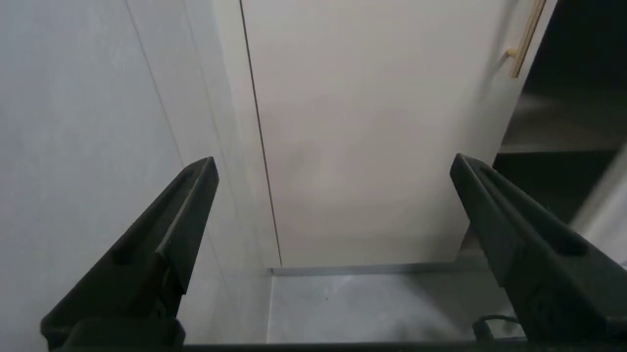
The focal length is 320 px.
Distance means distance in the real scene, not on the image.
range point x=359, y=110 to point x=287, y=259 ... 39 cm
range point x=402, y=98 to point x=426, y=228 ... 31 cm
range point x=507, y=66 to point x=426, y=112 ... 12 cm
